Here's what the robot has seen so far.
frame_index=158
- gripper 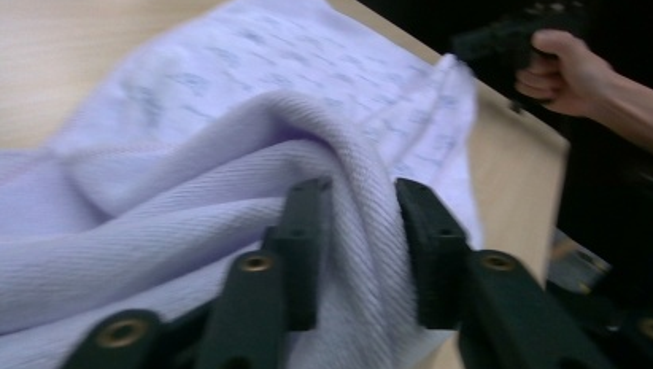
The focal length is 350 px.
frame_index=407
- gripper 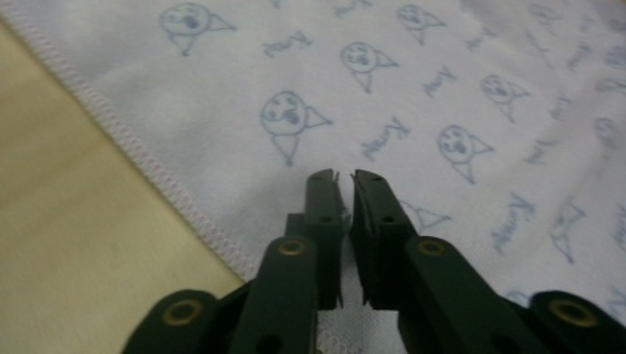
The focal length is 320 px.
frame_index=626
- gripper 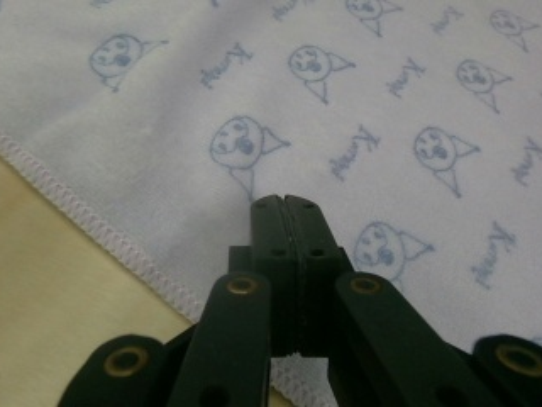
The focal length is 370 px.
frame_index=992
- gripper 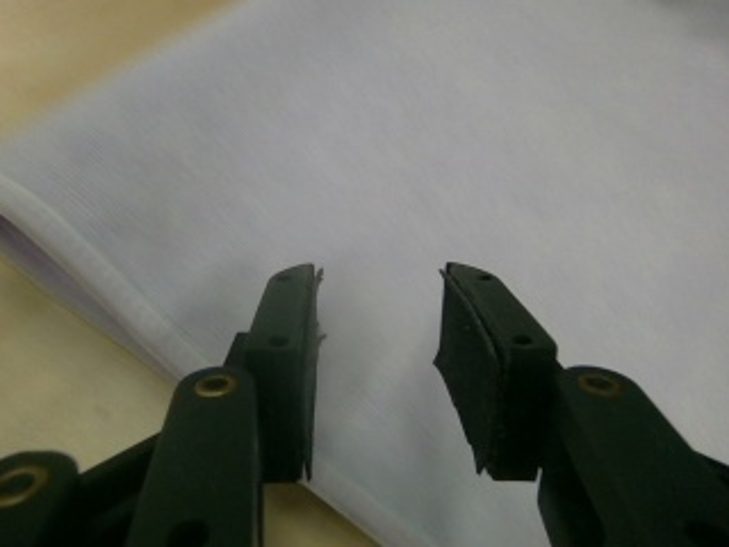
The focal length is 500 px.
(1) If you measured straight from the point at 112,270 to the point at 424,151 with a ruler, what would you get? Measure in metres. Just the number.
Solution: 0.121
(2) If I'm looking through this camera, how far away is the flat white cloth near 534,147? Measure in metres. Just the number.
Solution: 0.209
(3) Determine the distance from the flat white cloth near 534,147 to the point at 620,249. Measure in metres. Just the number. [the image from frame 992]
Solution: 0.053
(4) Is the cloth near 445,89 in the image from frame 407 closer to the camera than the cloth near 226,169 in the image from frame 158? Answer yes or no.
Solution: No.
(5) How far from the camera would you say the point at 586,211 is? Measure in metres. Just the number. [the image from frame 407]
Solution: 0.178
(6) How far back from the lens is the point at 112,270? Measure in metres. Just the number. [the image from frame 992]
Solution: 0.107
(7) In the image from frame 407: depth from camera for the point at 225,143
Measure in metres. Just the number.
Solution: 0.125
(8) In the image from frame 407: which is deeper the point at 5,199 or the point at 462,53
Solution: point at 462,53
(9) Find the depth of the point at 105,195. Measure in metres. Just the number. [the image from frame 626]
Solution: 0.123
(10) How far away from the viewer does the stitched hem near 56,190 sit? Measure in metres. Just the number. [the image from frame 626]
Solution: 0.120
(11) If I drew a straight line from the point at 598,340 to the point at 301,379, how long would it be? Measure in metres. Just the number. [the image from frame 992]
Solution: 0.138
